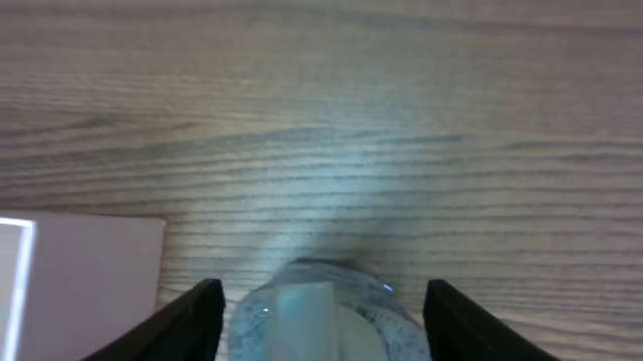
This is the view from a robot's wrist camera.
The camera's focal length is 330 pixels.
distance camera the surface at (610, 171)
Depth: 21.7 cm.

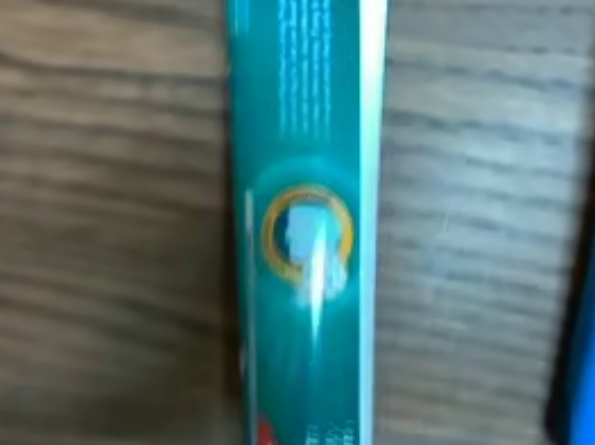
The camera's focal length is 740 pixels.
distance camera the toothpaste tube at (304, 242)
Depth: 11.6 cm.

